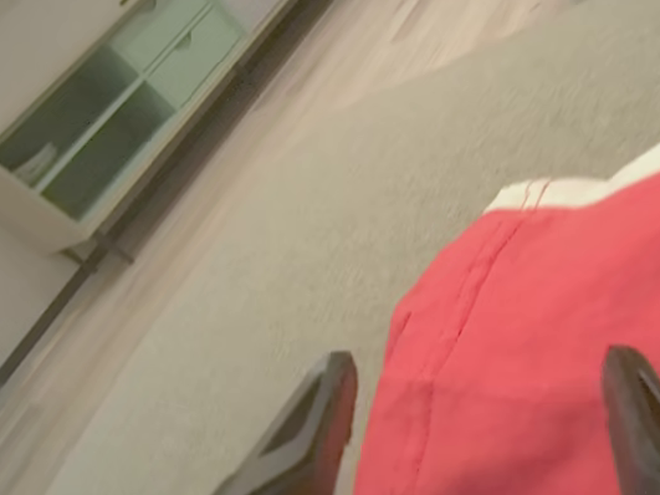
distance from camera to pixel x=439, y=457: 4.7 inches
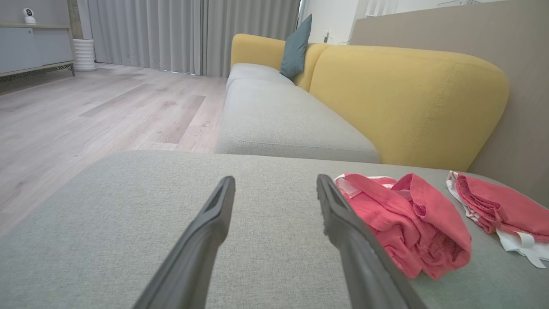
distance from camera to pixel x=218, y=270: 8.8 inches
